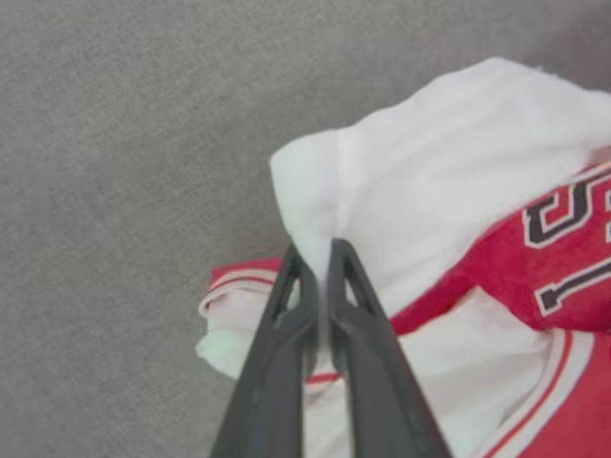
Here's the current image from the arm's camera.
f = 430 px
Estimate the distance between the camera and the spot at [291, 94].
Options: 9.2 inches | 13.3 inches
-> 9.2 inches
In this image, is the spot at [149, 354] over 7 inches away from the camera?
Options: Yes | No
-> Yes
What's the camera's distance to the spot at [201, 68]?
Options: 5.6 inches | 9.3 inches | 15.7 inches
-> 9.3 inches
Is the spot at [145, 116] at less than 20 inches from the camera?
Options: Yes | No
-> Yes
I want to know how far the spot at [589, 307] is from the camera.
Options: 70.1 inches | 34.5 inches | 17.0 inches | 8.3 inches
-> 8.3 inches
I'm checking: the spot at [247, 212] further than 4 inches from the camera?
Options: Yes | No
-> Yes
How far off is the spot at [502, 1] from whoever took this picture?
Options: 9.2 inches | 4.2 inches | 1.9 inches | 0.9 inches
-> 9.2 inches
